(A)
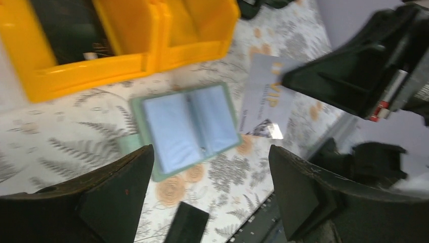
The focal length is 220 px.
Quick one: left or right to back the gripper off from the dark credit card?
right

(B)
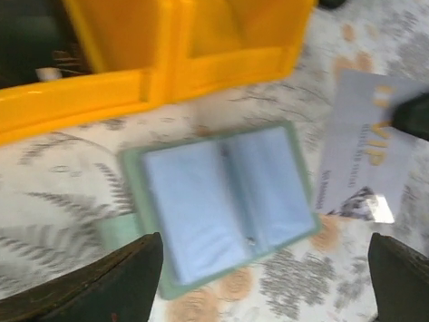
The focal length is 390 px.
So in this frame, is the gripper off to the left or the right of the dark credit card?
right

